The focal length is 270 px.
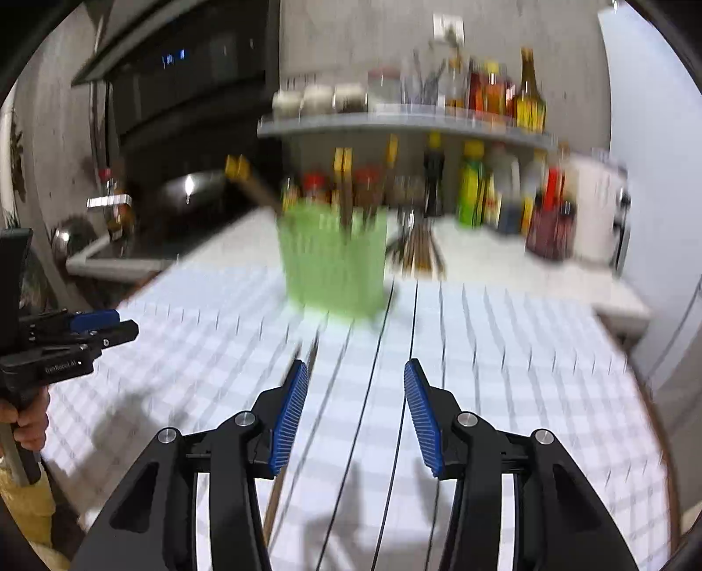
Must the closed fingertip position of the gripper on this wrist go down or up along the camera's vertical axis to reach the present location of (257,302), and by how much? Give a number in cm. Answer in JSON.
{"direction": "up", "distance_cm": 3.3}

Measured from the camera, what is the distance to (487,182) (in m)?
0.610

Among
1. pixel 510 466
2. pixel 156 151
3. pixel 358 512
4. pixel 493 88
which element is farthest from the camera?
pixel 156 151

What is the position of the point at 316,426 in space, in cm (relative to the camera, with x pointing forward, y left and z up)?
(23.5, 3.5, -11.9)

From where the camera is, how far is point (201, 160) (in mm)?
784

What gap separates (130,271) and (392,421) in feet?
2.653

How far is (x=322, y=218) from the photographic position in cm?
39.5

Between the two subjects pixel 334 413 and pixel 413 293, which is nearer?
pixel 334 413

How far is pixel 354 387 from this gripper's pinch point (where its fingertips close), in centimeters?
15.5

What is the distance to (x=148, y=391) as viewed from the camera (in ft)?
0.824

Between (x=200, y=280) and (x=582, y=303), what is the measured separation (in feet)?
2.488

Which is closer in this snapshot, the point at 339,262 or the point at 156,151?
the point at 339,262

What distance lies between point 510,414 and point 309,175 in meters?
0.814

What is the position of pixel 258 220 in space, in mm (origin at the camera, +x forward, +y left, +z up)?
(781, 298, 247)

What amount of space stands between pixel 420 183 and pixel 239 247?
50.5 centimetres

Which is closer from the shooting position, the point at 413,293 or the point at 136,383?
the point at 136,383

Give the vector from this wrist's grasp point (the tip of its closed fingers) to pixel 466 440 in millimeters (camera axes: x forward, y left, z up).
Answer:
(-62, -32, -5)

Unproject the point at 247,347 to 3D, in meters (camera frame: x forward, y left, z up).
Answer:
(0.325, 0.137, -0.060)

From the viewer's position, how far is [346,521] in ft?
0.522

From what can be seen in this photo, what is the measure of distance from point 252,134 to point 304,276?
26.02 inches

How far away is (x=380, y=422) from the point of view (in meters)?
0.239

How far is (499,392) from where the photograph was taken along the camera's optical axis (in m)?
0.255

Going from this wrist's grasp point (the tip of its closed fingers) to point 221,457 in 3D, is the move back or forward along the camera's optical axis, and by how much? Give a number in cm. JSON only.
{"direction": "back", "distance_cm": 7.2}

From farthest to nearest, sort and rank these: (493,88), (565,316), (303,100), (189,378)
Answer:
(303,100), (493,88), (565,316), (189,378)

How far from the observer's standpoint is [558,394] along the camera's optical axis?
238 millimetres

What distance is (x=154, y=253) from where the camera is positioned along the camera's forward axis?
0.606m

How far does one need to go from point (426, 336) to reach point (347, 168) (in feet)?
0.727
